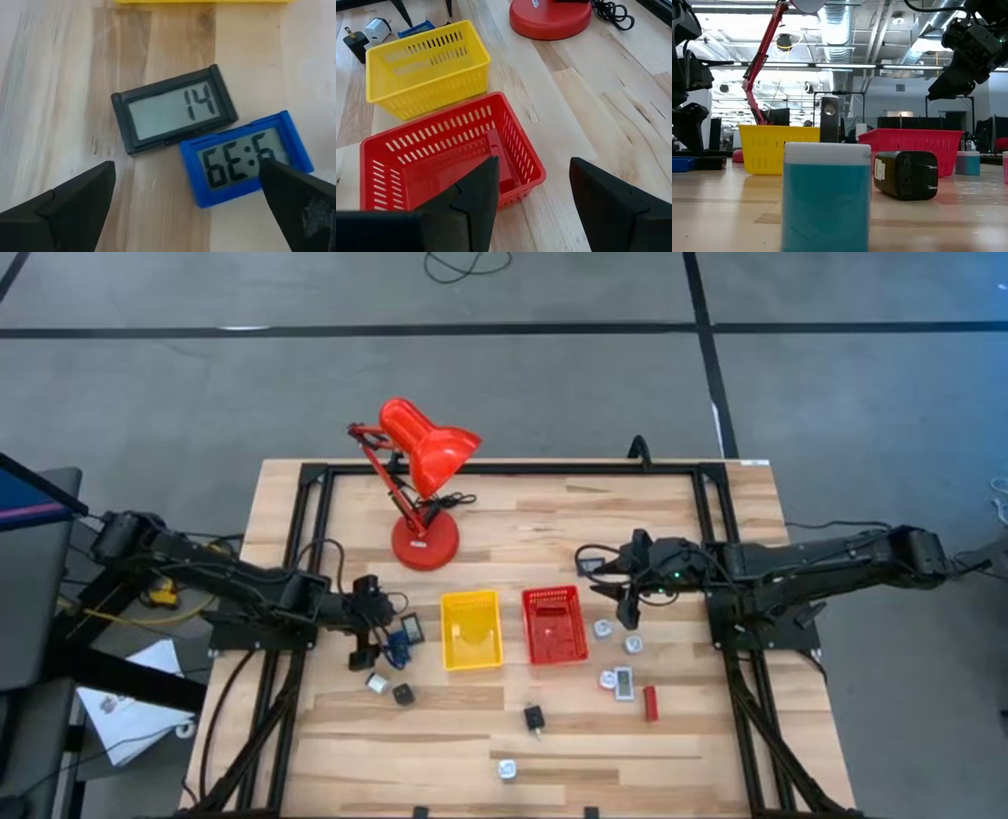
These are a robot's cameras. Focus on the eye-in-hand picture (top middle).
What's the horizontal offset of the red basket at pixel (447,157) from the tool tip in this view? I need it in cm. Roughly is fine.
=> left 9 cm
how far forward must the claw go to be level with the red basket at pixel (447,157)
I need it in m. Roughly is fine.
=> roughly 0.14 m
